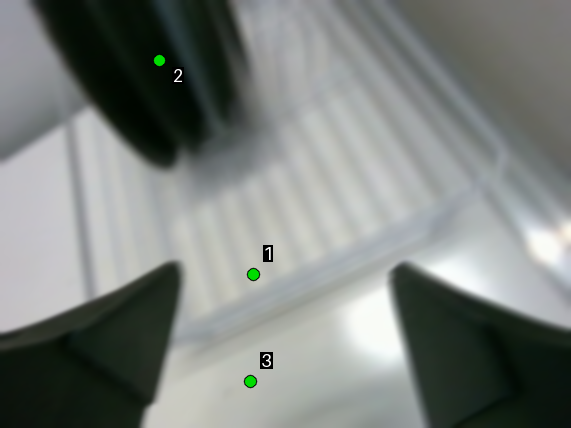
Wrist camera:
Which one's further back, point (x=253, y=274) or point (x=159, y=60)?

point (x=253, y=274)

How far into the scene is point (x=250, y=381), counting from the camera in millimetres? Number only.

317

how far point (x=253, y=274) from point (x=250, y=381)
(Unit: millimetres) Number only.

99

